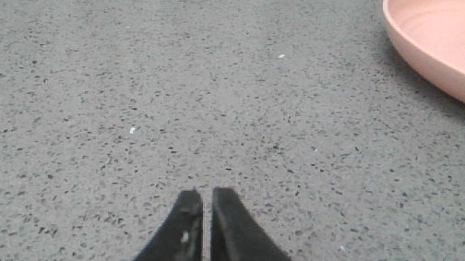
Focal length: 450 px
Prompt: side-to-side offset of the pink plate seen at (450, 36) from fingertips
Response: right by 17.2cm

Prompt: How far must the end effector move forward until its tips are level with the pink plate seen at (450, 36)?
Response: 21.6cm

